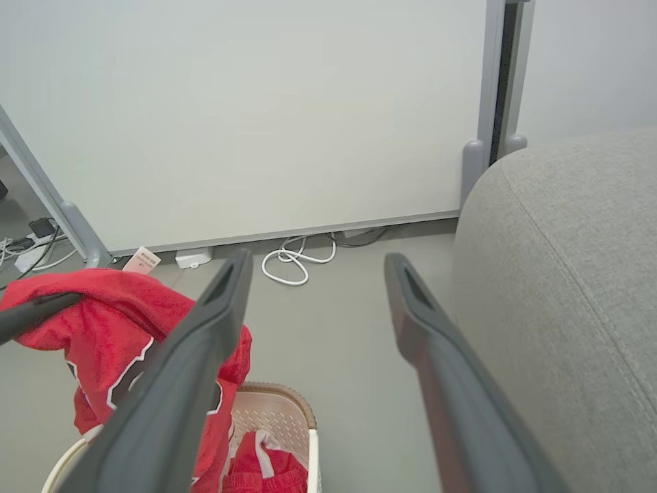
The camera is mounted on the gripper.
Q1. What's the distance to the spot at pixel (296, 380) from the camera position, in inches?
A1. 22.9 in

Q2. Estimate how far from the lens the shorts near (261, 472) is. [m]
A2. 0.402 m

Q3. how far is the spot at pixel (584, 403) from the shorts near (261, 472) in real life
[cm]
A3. 36.1 cm

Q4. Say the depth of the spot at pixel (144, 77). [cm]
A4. 60.2 cm

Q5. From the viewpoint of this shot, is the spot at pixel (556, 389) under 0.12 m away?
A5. no

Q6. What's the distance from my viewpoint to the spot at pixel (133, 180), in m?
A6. 0.740 m

